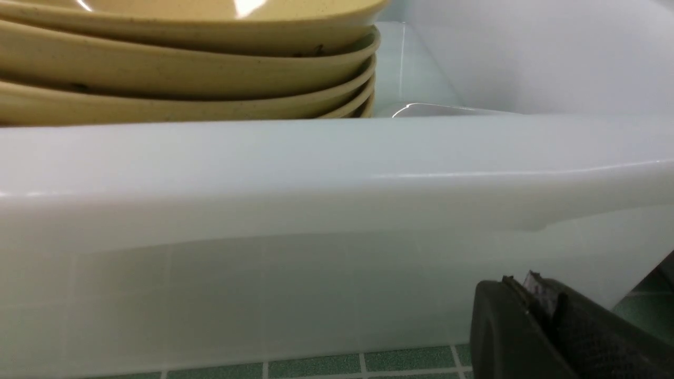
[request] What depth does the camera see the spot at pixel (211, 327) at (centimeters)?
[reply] ~18.8 centimeters.
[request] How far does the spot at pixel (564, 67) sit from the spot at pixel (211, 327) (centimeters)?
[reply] ~25.4 centimeters.
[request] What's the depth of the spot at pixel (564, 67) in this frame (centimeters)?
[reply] ~29.5 centimeters.
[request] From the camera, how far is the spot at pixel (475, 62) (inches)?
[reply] ~16.5 inches.
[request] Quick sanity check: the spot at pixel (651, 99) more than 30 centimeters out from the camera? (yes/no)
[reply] No.
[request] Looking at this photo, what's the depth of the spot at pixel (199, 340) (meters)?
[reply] ~0.196 meters.
